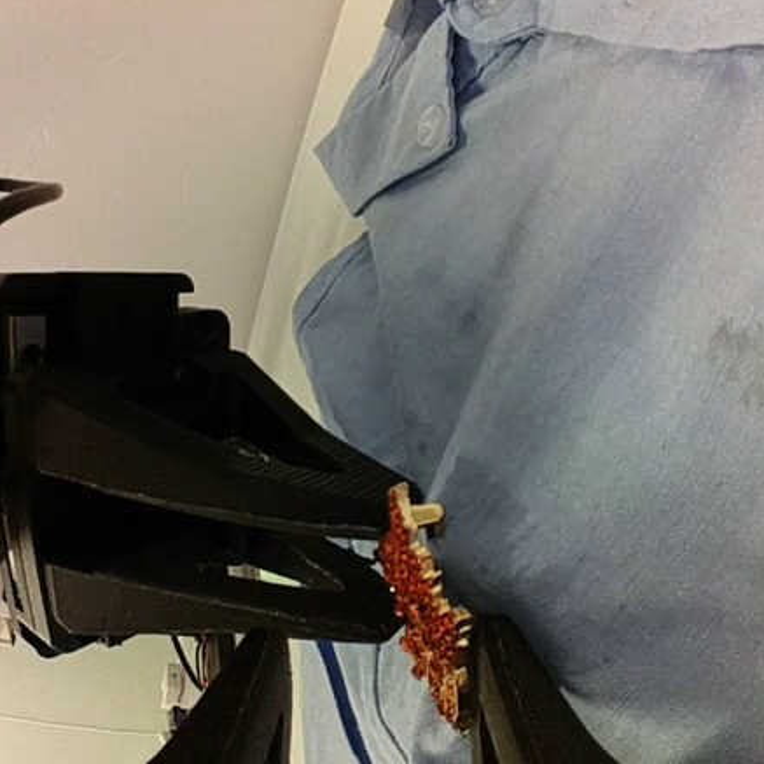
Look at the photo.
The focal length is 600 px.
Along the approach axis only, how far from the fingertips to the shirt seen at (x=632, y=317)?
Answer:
~1.7 cm
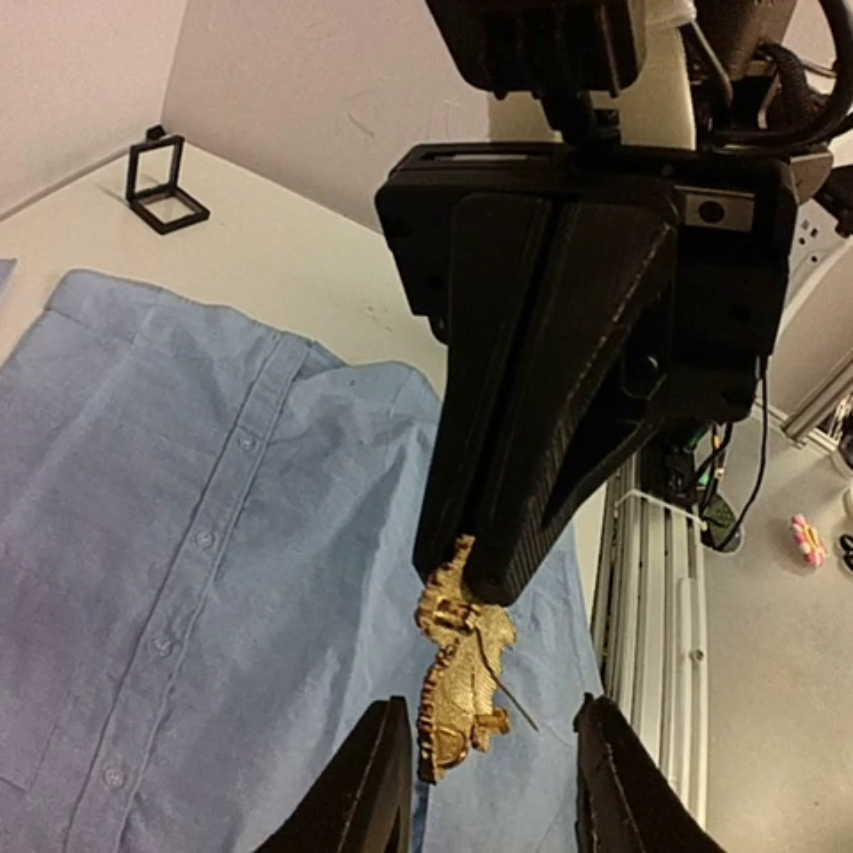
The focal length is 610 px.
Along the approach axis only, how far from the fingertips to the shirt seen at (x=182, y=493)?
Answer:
~26.8 cm
